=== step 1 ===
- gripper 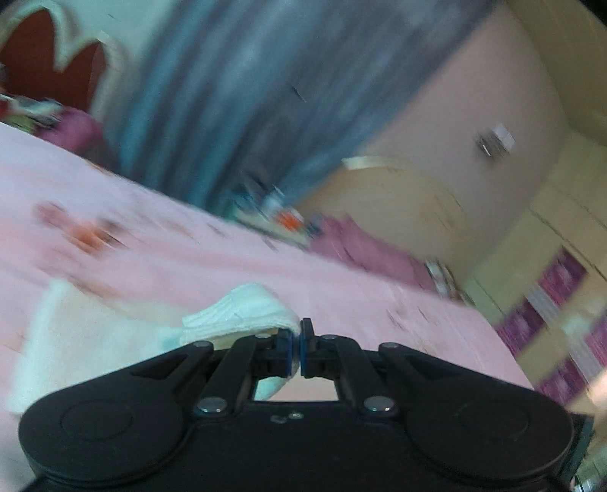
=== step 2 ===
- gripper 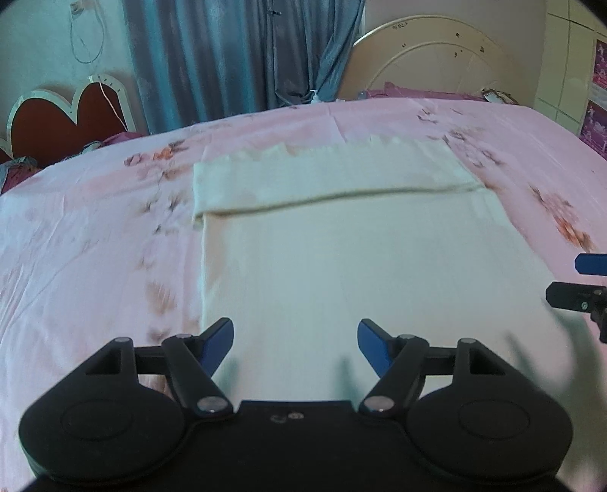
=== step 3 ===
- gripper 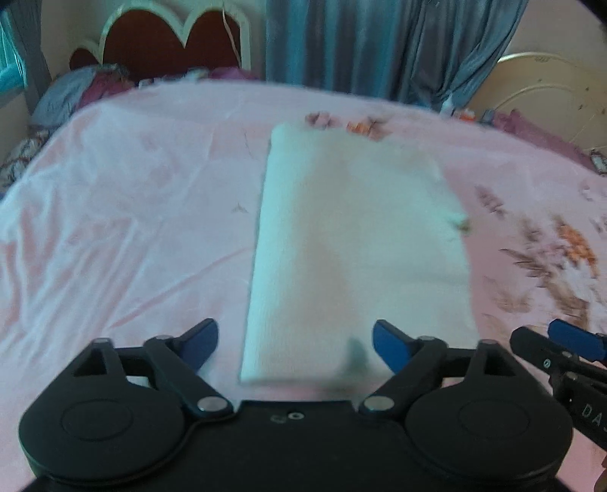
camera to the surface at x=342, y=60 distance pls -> Approximately 1209 mm.
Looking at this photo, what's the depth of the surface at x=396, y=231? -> Approximately 218 mm.
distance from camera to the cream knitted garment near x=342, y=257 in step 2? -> Approximately 260 mm.
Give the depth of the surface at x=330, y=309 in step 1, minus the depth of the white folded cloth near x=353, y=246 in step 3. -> 249 mm.
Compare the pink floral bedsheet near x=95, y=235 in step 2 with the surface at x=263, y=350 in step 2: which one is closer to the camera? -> The surface at x=263, y=350 in step 2.
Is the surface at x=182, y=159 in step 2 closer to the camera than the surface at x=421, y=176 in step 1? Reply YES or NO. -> YES.
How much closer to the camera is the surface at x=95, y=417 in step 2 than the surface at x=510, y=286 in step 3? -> 177 mm.
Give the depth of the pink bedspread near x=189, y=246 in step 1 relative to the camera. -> Approximately 374 mm.
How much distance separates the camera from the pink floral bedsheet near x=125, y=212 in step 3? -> Approximately 241 mm.
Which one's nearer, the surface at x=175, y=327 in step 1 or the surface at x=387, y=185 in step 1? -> The surface at x=175, y=327 in step 1.
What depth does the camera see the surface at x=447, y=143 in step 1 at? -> Approximately 1637 mm.
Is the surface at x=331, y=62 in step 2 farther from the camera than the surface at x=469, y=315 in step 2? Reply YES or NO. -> YES.
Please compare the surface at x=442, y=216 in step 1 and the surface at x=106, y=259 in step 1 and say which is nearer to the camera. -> The surface at x=106, y=259 in step 1.
